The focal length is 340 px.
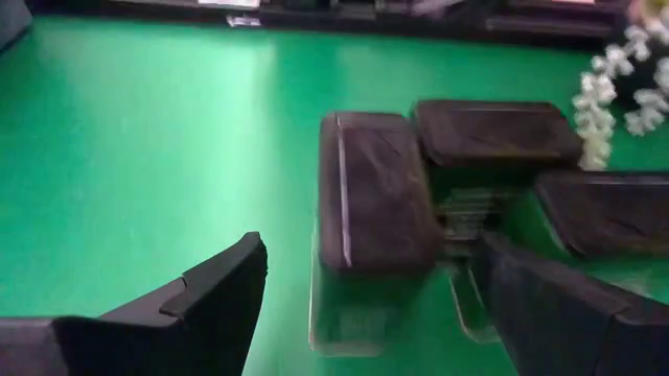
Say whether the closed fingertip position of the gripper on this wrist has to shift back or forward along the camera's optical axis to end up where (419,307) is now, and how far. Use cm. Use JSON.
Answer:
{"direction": "forward", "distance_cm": 4.9}

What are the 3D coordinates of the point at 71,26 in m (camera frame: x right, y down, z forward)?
(-0.217, -0.135, 0.273)

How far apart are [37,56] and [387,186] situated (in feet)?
0.969

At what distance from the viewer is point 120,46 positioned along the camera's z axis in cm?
26.2

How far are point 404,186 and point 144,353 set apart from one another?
71 millimetres

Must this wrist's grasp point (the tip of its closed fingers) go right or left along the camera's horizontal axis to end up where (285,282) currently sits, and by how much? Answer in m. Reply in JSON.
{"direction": "left", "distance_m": 0.035}

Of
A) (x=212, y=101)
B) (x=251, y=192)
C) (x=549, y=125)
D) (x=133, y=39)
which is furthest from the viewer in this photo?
(x=133, y=39)

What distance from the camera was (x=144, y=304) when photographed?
62mm

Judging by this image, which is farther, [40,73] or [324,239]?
[40,73]

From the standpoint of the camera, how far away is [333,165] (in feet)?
0.326

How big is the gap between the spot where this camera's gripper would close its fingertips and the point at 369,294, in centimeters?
2.2

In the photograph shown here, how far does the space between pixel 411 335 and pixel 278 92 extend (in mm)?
182

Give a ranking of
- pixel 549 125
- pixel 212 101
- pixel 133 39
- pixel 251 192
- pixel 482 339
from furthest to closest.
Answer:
pixel 133 39 > pixel 212 101 > pixel 251 192 > pixel 482 339 > pixel 549 125

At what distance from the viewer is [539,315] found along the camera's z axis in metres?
0.074

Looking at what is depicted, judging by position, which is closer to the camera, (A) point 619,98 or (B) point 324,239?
(B) point 324,239

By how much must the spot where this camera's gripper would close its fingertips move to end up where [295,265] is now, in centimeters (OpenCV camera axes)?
(-3.1, 1.7, 5.6)

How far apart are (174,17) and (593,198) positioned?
0.322 m

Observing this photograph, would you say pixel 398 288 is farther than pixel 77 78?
No

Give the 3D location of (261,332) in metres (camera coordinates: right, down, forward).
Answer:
(-0.033, 0.061, 0.146)

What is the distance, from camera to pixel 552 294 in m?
0.070

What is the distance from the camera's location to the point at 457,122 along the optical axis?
11.4 cm

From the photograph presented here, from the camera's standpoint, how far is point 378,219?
0.089 metres

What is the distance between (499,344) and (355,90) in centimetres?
18.6

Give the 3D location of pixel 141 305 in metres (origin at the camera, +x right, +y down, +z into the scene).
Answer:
(-0.036, 0.021, 0.062)

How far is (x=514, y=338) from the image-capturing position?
0.274ft

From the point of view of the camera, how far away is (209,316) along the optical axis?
0.222 ft

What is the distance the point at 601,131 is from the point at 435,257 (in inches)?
8.54
